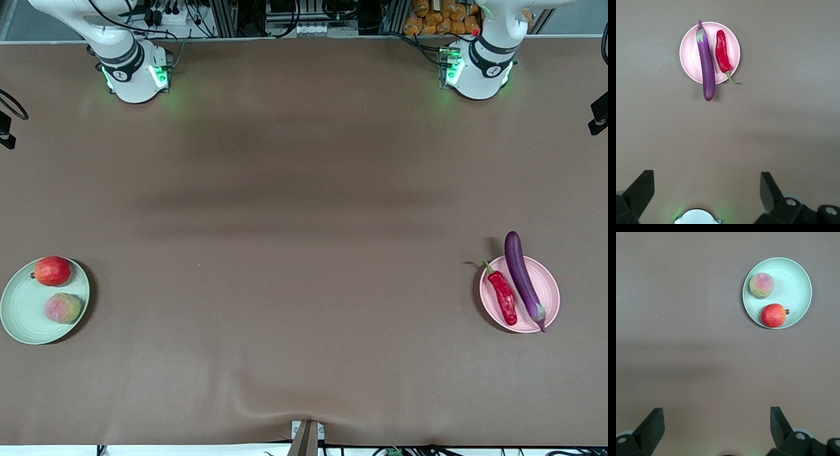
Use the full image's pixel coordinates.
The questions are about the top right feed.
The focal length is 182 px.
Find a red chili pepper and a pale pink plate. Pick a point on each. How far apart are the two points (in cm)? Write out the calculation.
Red chili pepper: pixel (722, 50), depth ≈ 57.6 cm
Pale pink plate: pixel (691, 56), depth ≈ 61.4 cm
Difference across the image ≈ 10.9 cm
Depth difference = 61.4 - 57.6 = 3.8 cm
Straight-line distance = √(difference across the image² + depth difference²) = √(10.9² + 3.8²) = 11.5 cm
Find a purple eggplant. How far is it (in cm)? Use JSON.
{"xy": [706, 63], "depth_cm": 56.6}
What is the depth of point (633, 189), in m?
0.118
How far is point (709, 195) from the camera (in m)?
0.716
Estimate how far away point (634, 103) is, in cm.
65.4
